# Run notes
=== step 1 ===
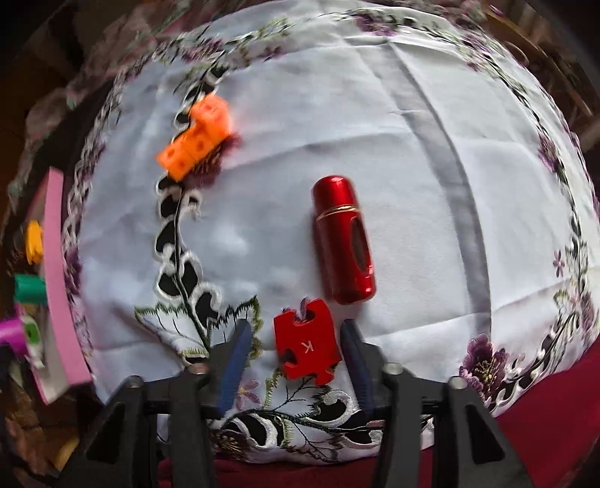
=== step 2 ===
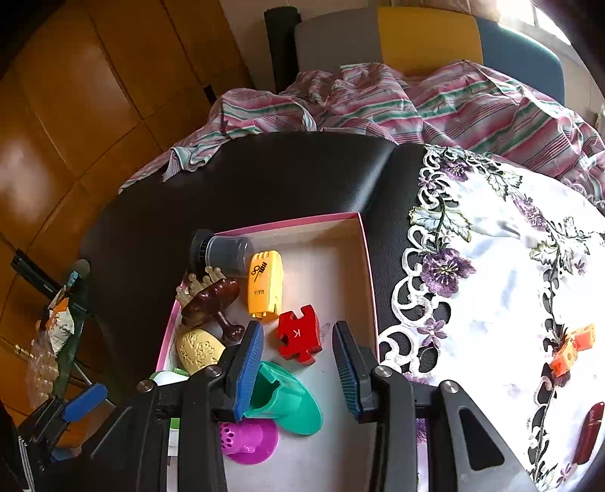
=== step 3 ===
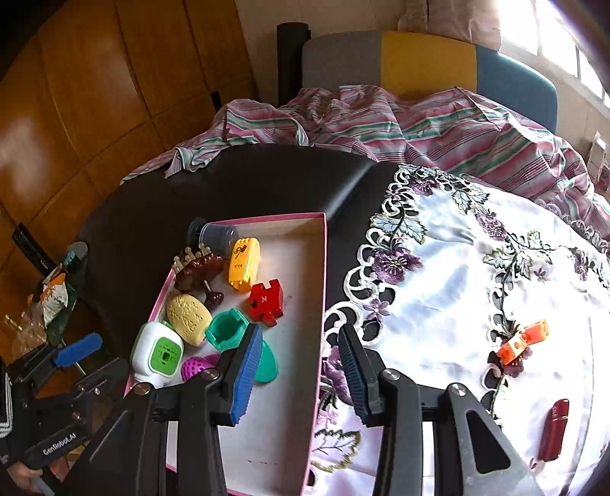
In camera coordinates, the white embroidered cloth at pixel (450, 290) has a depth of 22.4 centimeters.
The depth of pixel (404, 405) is 5.9 centimeters.
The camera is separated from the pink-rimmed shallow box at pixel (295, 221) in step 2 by 23.9 centimeters.
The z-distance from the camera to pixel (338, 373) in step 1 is 12.8 centimeters.
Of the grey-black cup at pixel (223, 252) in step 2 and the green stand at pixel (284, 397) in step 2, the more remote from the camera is the grey-black cup.
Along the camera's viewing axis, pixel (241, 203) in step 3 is 39.8 centimeters out.
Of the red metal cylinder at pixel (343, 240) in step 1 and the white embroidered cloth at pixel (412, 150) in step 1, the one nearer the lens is the red metal cylinder.
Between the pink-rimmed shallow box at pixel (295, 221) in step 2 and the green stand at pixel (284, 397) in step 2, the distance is 17.0 centimeters.
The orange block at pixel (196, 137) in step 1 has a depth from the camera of 14.0 centimeters.
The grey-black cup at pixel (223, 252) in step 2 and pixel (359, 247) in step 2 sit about 13.5 centimeters from each other.
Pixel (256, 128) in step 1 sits 16.1 centimeters from the camera.
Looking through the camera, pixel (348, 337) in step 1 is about 10.4 centimeters away.
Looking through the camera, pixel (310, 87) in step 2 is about 64.6 centimeters away.
